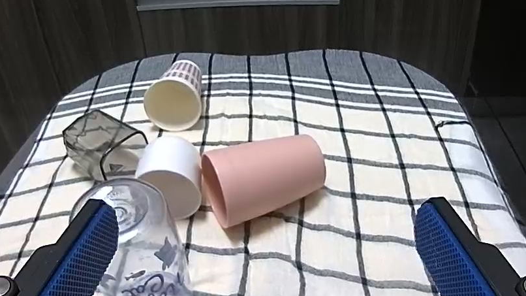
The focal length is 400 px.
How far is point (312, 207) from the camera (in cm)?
39.2
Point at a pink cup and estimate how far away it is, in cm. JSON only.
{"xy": [263, 175], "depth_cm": 35.6}
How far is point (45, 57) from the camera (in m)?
1.26
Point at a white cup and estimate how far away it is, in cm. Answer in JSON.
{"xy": [173, 168], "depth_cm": 35.8}
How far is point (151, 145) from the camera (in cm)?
39.7
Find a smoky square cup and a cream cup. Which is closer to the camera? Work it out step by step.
Smoky square cup: pixel (100, 142), depth ≈ 41.1 cm
Cream cup: pixel (176, 95), depth ≈ 49.5 cm
Comparison: 41.1 < 49.5
Answer: smoky square cup
